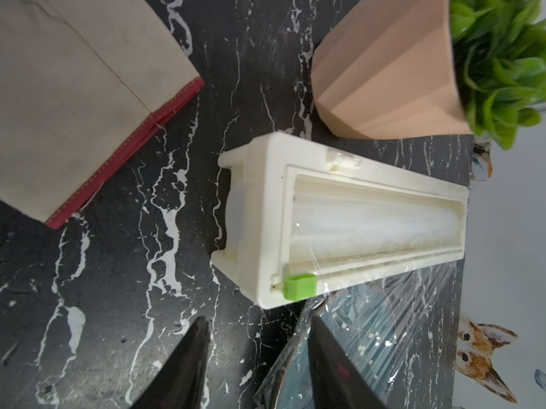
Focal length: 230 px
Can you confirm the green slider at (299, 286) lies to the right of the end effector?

yes

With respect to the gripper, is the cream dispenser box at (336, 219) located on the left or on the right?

right

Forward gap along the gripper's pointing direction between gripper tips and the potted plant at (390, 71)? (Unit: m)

around 0.121m

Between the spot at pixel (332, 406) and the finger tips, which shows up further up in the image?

the finger tips

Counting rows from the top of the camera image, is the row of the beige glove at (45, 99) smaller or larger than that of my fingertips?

smaller

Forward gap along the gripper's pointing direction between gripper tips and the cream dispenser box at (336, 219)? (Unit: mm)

around 81mm

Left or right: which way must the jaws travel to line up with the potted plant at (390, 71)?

right

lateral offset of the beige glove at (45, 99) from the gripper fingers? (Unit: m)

0.113m to the left

